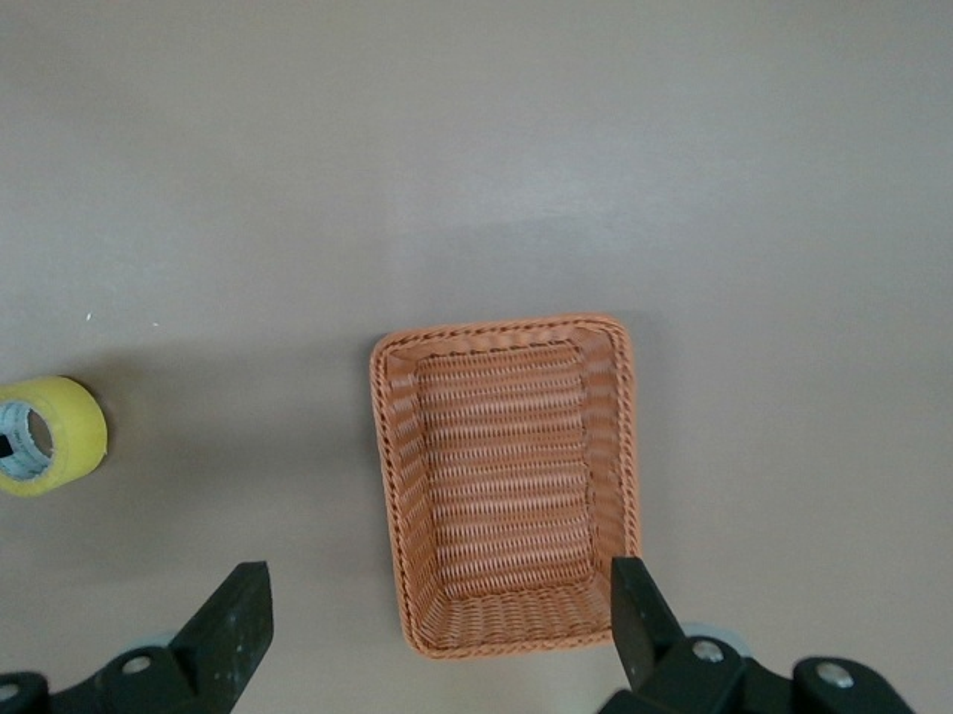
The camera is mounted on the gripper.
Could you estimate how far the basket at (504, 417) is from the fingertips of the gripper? It measures 44.5 cm.
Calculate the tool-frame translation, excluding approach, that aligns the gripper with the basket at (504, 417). The gripper should go 4.0 cm right and 5.2 cm down.
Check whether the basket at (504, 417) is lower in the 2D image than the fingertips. No.
